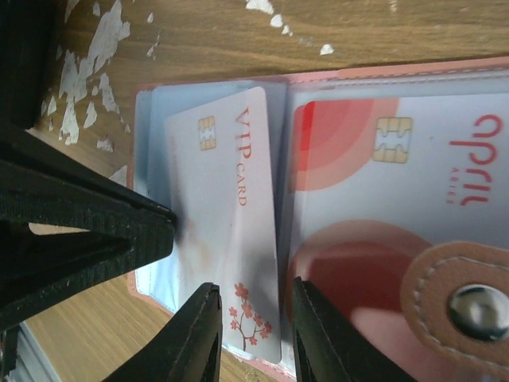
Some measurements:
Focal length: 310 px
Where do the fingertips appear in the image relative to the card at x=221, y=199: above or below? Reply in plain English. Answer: The fingertips appear below the card at x=221, y=199 in the image.
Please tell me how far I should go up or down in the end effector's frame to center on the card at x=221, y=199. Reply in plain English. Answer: The up/down offset of the card at x=221, y=199 from the tool axis, in gripper coordinates, is 0.9 inches up.
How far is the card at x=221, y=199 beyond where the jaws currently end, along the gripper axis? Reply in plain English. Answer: In the gripper's forward direction, the gap from the tips to the card at x=221, y=199 measures 0.9 inches.
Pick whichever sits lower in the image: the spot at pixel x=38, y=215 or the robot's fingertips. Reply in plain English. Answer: In the image, the robot's fingertips appear lower than the spot at pixel x=38, y=215.
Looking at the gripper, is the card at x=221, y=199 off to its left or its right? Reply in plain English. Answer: Relative to the end effector, the card at x=221, y=199 falls on the left.
